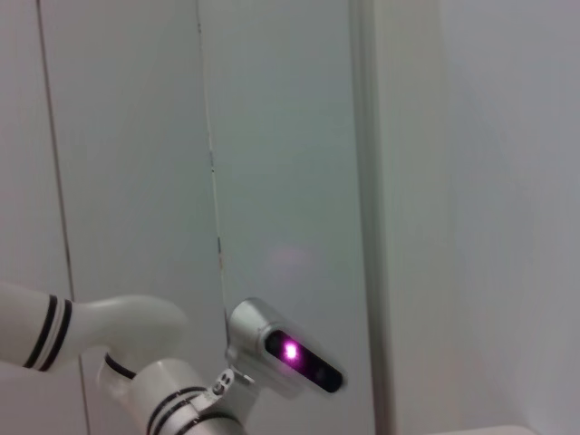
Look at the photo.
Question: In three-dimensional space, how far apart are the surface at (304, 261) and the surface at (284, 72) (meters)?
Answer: Roughly 0.447 meters in a straight line.

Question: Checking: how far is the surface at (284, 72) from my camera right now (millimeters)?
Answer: That's 1264 millimeters.

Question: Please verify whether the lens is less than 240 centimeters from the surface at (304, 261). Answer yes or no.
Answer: yes

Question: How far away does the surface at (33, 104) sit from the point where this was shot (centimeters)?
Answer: It's 140.9 centimeters away.

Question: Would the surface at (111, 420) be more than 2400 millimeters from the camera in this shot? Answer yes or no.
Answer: no

